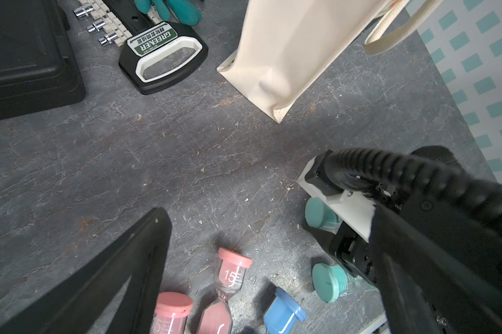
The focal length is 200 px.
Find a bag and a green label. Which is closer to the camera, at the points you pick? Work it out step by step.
Bag: at (297, 32), depth: about 21.5 cm
Green label: at (161, 34), depth: about 29.8 cm
Depths: 21.5 < 29.8
Closer to the camera: bag
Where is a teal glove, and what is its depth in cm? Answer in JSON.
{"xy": [189, 15], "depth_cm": 31.2}
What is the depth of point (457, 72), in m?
0.48
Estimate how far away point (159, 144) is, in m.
0.30
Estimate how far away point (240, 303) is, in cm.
25.5
